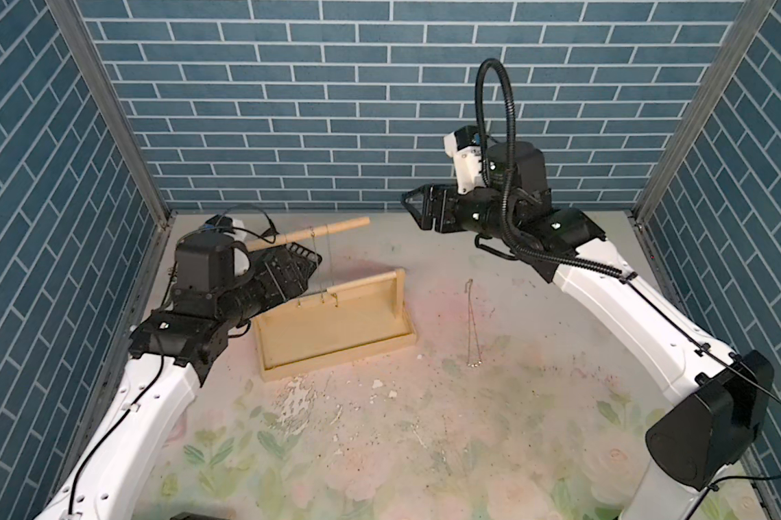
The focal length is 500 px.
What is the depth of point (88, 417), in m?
0.95
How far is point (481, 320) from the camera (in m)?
1.04
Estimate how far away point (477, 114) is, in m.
0.65
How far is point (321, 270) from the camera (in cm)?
111.5
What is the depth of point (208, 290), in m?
0.57
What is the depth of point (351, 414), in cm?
91.7
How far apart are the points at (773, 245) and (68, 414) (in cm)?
126.6
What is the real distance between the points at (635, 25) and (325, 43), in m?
0.56
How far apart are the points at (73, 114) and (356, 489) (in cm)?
84.0
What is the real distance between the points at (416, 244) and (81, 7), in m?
0.79
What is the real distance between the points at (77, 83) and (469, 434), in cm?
96.7
